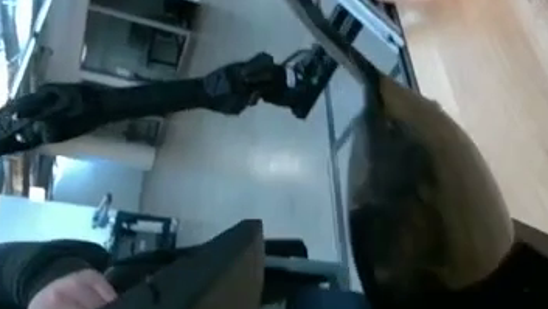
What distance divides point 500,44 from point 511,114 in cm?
6.8

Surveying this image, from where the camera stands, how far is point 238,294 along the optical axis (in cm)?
8.5

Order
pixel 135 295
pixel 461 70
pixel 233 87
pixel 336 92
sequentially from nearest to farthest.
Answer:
pixel 135 295 < pixel 461 70 < pixel 233 87 < pixel 336 92

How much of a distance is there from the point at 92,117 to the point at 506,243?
0.69m

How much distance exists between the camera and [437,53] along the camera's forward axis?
1.656ft

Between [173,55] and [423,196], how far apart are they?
603.4 cm

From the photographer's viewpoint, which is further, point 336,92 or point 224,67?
point 336,92

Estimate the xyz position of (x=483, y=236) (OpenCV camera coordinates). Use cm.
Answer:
(3.5, 1.4, 8.0)

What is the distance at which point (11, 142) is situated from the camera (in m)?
0.69

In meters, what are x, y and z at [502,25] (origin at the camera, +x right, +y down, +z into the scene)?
(0.199, -0.113, 0.418)

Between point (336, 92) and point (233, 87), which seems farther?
point (336, 92)

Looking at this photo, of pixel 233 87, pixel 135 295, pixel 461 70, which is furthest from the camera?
pixel 233 87

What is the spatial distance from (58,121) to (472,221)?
686 mm

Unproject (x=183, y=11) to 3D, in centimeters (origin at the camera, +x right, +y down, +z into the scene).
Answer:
(-101.2, -163.5, 585.8)

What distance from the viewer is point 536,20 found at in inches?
14.90

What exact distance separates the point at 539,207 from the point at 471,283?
31.1 centimetres

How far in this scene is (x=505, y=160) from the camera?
38.5 cm

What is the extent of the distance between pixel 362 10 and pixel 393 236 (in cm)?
55.4

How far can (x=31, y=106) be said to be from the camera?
0.69m

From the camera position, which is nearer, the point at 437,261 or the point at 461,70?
the point at 437,261

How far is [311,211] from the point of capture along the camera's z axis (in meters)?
3.01

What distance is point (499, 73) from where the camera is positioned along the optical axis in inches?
16.11

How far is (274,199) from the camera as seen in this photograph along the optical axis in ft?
12.15
